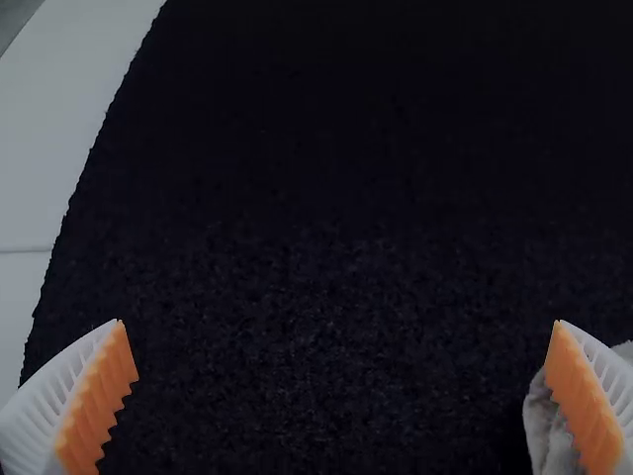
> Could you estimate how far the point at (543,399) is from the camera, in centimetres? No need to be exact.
The camera is 20 centimetres from the point at (543,399).
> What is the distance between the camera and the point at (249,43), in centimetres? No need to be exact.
Depth: 36 centimetres.
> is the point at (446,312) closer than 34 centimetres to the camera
Yep.
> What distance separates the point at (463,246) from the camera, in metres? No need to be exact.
It's about 0.25 metres away.
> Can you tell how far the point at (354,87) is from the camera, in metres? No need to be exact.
0.32 metres or so.
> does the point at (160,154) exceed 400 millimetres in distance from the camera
Nope.
